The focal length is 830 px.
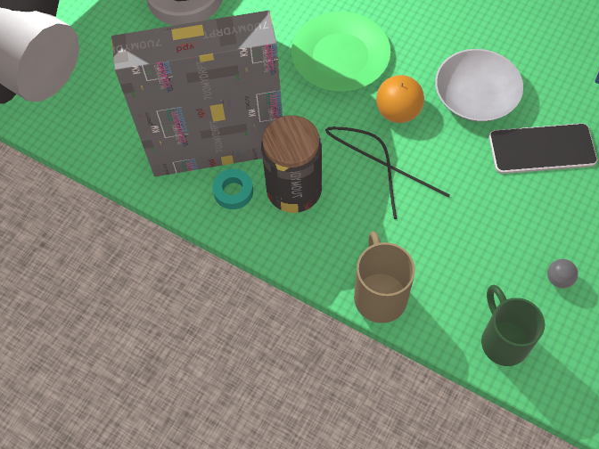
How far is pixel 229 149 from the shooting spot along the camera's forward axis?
1290 millimetres

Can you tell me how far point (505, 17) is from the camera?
1.446 meters

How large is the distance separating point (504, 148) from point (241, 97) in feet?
1.435

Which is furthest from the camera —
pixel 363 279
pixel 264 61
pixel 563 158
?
pixel 563 158

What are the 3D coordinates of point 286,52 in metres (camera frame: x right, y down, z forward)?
(-0.022, -0.295, 1.425)

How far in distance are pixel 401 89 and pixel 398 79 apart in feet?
0.066

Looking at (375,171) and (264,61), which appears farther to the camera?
(375,171)

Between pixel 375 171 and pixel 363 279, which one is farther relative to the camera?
pixel 375 171

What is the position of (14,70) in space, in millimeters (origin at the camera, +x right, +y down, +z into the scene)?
(-330, -178, 962)

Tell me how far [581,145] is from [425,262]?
323 mm

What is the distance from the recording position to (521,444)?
1.715 m

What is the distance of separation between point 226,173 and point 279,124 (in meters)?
0.160

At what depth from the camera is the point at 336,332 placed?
6.005 feet

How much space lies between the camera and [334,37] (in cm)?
143.1

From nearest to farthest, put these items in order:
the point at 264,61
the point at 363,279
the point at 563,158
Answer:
1. the point at 264,61
2. the point at 363,279
3. the point at 563,158

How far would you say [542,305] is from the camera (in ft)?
3.980

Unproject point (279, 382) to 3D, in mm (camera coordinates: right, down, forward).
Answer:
(-43, 339, 1784)

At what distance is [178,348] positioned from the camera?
5.981 feet

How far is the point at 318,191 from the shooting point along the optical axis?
4.160 ft

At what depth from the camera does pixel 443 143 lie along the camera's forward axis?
52.65 inches

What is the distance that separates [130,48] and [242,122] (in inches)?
8.46

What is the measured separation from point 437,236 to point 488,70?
1.038ft
